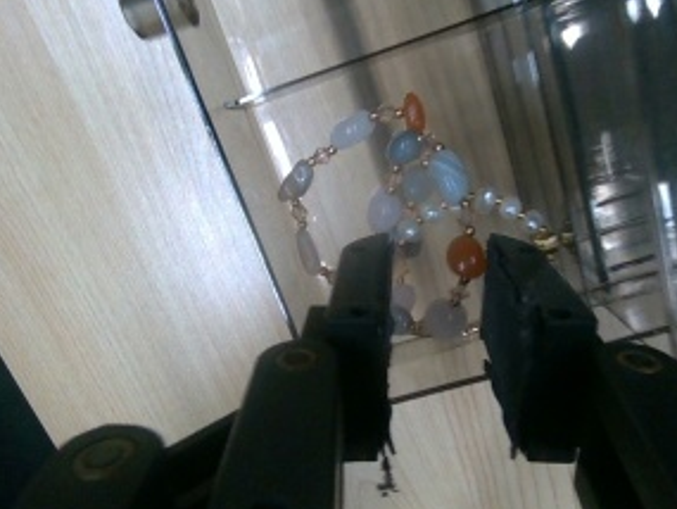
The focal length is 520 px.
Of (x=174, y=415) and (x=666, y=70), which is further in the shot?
(x=174, y=415)

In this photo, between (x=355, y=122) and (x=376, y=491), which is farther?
(x=376, y=491)

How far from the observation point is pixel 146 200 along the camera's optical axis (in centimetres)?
21.1

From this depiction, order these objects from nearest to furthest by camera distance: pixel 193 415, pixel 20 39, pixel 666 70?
pixel 666 70, pixel 20 39, pixel 193 415

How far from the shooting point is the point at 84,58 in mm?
197

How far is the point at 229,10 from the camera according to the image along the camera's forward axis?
188 millimetres

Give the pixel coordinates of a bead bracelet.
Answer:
(407, 196)

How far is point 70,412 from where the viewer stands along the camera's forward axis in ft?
0.790

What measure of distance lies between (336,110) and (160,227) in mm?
84

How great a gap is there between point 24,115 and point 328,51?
0.117m

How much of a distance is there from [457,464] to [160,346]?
0.144m

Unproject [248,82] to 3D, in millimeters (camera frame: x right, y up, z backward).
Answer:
(-33, 64, -195)

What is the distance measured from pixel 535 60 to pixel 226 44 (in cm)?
11.3

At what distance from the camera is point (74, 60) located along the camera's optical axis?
0.647 feet

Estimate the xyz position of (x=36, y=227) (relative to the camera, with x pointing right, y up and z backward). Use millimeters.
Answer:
(-119, 11, -217)

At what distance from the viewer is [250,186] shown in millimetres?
206

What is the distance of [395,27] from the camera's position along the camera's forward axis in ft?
0.606

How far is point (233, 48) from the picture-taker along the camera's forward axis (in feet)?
0.629
